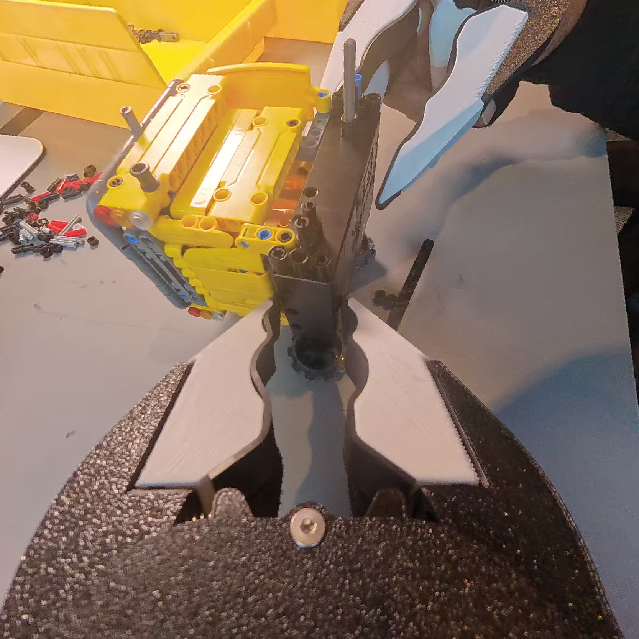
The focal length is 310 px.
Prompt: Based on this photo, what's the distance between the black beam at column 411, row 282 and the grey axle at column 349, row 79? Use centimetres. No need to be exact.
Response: 12 cm

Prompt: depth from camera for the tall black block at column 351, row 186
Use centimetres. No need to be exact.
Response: 13 cm.

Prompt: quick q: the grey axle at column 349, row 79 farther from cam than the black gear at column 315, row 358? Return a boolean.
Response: false

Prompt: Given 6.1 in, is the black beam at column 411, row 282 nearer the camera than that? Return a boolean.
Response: false

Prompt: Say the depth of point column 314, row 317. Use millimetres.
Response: It's roughly 136 mm from the lens.

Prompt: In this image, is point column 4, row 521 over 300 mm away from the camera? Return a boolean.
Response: false

